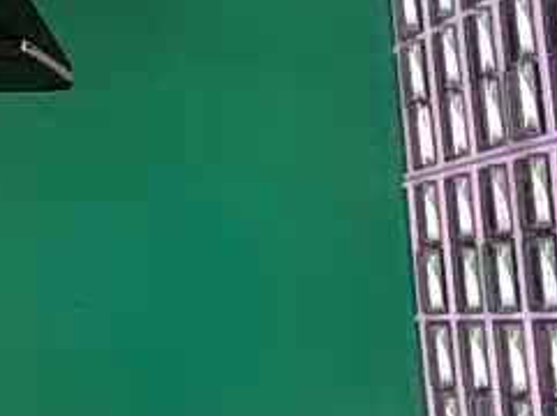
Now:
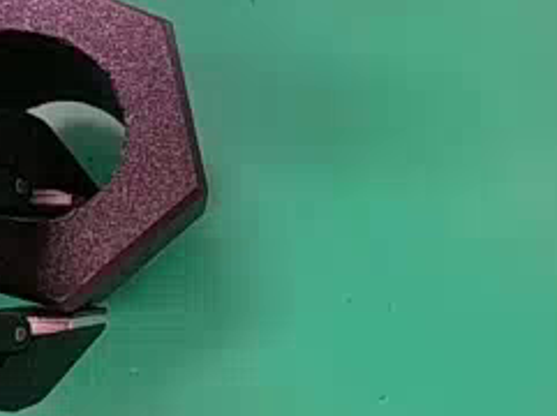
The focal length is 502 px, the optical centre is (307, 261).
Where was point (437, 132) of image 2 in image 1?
[144, 126]
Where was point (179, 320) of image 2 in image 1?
out of view
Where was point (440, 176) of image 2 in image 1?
[142, 158]
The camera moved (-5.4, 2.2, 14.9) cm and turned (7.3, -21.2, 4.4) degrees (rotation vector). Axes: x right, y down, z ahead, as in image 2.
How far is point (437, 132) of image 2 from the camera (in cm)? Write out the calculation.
Match in image 1: (144, 126)
Lens distortion: small
Without the rotation = (144, 126) rotated by (-7.3, 21.2, -4.4) degrees = (330, 203)
Disparity in x = 330 - 437 = -107 px
Pixels from centre = 330 - 307 = 23 px
Depth = (focal length × move right - pixels from centre × move ahead) / disparity = (502 × (-5.4) - 23 × 14.9) / (-107) = (-2710.8 - 342.7) / (-107) = -3053.5 / (-107) = 28.5 cm
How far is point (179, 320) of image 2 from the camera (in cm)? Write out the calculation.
Match in image 1: out of view, so can't triangulate
Depth ≈ 20.7 cm
